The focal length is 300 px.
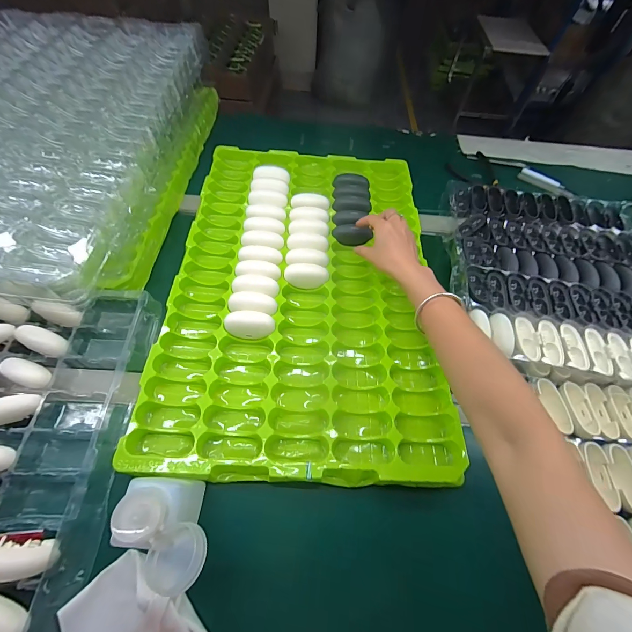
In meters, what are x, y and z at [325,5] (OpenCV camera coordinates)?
(0.058, -1.925, 1.861)

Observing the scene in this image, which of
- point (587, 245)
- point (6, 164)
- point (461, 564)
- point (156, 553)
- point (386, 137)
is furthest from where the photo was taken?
point (386, 137)

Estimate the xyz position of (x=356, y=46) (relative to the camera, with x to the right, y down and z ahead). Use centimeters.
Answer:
(27.3, -181.5, 202.4)

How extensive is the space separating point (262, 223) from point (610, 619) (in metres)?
0.52

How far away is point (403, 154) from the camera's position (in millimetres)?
667

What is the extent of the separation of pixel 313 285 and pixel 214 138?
468mm

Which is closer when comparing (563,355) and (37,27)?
(563,355)

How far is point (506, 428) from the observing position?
25.3 cm

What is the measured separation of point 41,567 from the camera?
10.82 inches

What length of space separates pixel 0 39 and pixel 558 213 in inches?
40.92

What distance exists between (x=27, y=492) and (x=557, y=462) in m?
0.50

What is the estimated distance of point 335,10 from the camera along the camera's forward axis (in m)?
1.84

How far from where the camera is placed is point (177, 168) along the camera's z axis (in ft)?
1.85

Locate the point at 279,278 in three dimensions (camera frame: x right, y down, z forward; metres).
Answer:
(-0.057, -0.057, 0.462)

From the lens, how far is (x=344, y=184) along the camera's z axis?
54.7cm

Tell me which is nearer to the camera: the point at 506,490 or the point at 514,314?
the point at 506,490

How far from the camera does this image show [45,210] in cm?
36.4

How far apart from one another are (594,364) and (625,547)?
11.14 inches

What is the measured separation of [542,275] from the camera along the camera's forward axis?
0.47m

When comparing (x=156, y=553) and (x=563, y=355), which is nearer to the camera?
(x=156, y=553)

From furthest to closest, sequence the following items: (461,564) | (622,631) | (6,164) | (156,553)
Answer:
(6,164) → (461,564) → (156,553) → (622,631)

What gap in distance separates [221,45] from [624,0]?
1954 mm

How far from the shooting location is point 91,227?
1.134 feet
